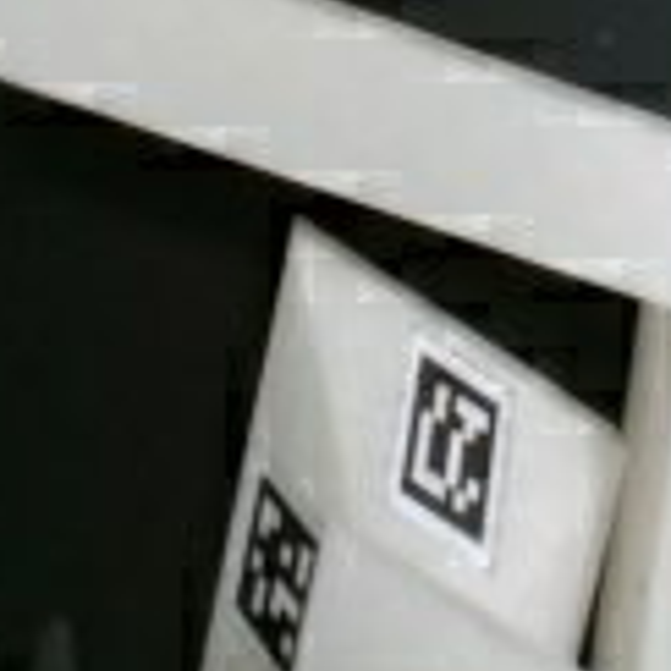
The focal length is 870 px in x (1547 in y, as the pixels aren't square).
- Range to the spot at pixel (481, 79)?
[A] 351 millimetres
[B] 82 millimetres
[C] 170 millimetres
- C
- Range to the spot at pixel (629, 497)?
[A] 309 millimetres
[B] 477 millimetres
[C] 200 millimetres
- C
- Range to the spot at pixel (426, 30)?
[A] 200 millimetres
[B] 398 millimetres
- A
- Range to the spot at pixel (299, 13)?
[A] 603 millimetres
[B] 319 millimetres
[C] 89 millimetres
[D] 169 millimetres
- D
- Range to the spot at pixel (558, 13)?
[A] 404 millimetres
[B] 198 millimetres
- B
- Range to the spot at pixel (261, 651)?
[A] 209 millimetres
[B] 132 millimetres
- A
